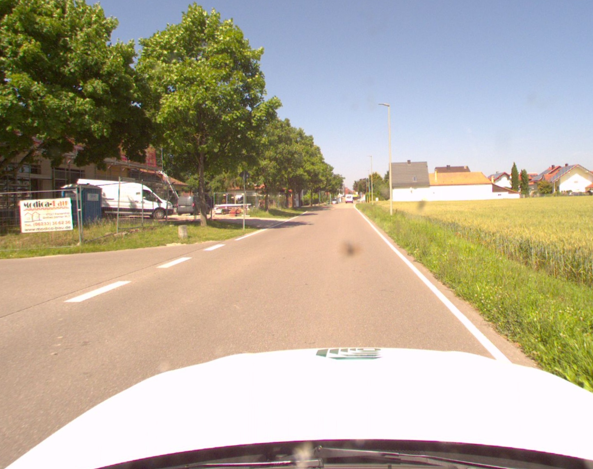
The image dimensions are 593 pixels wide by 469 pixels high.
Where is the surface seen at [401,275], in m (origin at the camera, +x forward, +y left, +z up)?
(7.72, -2.11, -0.79)

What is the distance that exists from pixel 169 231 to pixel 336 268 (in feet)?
32.7

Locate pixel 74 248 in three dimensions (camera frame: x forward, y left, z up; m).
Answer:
(13.35, 6.74, -0.37)

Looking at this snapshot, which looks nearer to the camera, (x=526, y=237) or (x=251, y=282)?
(x=251, y=282)

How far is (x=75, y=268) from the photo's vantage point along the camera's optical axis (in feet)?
33.2

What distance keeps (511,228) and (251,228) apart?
47.1ft

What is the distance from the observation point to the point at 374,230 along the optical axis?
19.2 m

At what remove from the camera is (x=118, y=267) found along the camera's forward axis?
1007cm

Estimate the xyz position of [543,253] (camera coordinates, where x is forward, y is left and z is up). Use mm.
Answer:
(7470, -4951, -378)

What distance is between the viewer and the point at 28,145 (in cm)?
1611

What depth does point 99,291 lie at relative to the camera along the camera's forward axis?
24.5ft

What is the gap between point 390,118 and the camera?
27653mm

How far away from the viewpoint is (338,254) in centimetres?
1092

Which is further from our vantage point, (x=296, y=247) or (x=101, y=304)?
(x=296, y=247)

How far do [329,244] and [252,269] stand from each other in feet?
16.1

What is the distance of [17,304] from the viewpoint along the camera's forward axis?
6.80m

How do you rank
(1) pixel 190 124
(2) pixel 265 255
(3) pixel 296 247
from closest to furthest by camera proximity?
(2) pixel 265 255, (3) pixel 296 247, (1) pixel 190 124

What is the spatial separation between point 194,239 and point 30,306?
9.00 m

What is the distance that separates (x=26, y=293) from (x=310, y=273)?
5001mm

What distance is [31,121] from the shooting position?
558 inches

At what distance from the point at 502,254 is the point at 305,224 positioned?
53.2ft

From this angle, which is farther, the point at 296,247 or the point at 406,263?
the point at 296,247

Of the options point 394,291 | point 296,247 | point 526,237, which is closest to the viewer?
point 394,291
